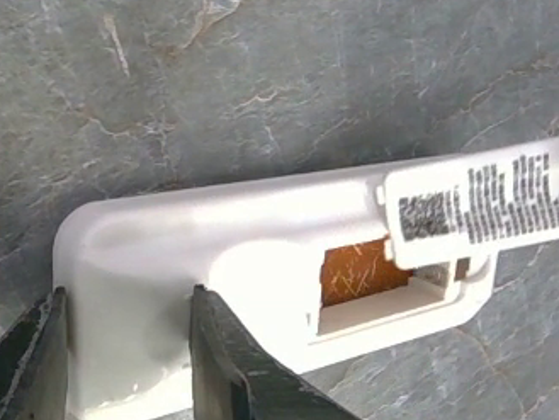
Operator: How far away from the viewer does the spot at pixel (237,85) sit, in cm? Round it. Leave out the unit.
Robot: 17
Operator: Which has the lower depth value, the spot at pixel (525,320) or the remote near (172,267)?
Robot: remote near (172,267)
Operator: What depth does the camera see the spot at pixel (429,383) at, in cm? Round it. Leave out the unit.
Robot: 25
Operator: How far does the camera sit from the spot at pixel (323,198), in cm? Round it. Leave out the unit.
Robot: 17
Operator: Distance from the spot at pixel (525,320) to the remote near (172,267), in cm? Round it. Leave out the unit.
Robot: 18
